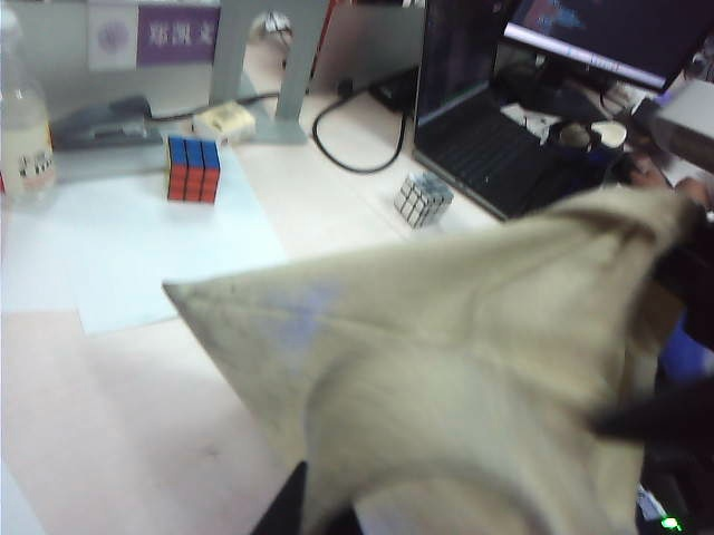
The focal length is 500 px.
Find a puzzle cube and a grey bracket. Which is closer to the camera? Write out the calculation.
Puzzle cube: pixel (425, 197), depth ≈ 75.6 cm
Grey bracket: pixel (286, 119), depth ≈ 85.3 cm
Depths: 75.6 < 85.3
Closer to the camera: puzzle cube
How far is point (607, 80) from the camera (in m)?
1.607
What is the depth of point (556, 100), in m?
1.353
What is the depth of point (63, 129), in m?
0.616
